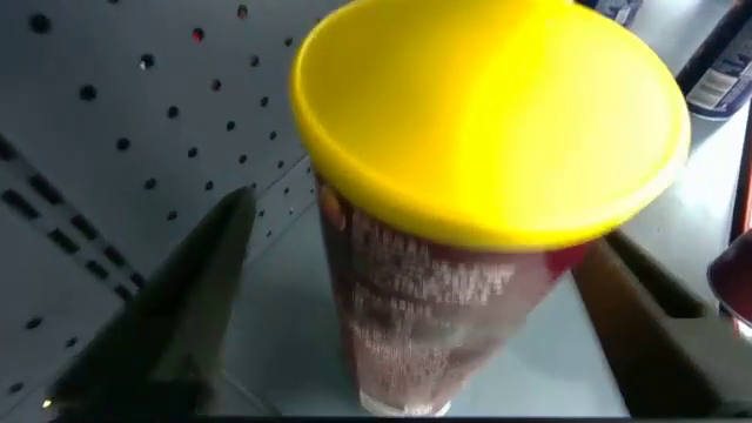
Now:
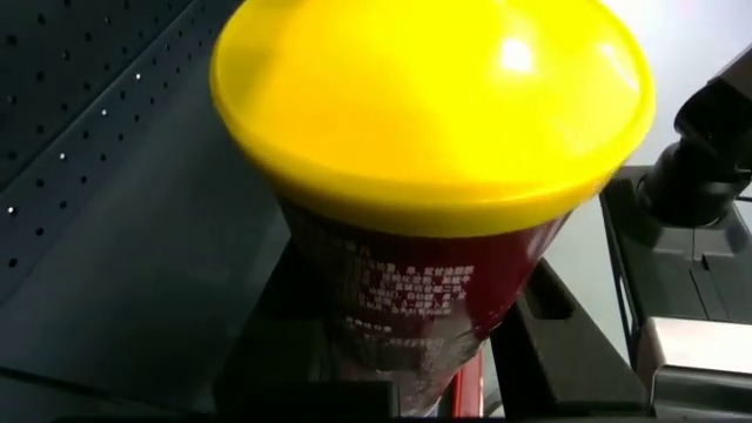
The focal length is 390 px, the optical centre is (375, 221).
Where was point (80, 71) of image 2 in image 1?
hidden
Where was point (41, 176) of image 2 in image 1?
[283, 191]
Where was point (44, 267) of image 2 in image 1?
[261, 275]
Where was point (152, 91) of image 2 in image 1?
hidden
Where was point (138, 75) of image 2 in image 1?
hidden
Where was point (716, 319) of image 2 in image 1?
out of view
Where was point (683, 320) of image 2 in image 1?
out of view
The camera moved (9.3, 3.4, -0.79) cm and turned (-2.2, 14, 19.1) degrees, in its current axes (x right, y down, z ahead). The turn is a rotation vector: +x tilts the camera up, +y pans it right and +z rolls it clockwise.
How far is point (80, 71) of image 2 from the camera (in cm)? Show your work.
In image 1: hidden, so can't triangulate
Depth ≈ 29.5 cm
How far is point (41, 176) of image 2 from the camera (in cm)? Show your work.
In image 1: (283, 191)
Lens distortion: small
Corrected for the turn = (283, 191) rotated by (2.2, -14, -19.1) degrees = (167, 224)
Parallax in x = 167 - 41 = 126 px
Pixels from centre = 167 - 375 = -208 px
Depth = (focal length · move right - pixels from centre · move ahead) / parallax = (390 · 9.3 - (-208) · (-0.79)) / 126 = (3627 - 164.32) / 126 = 3462.68 / 126 = 27.5 cm
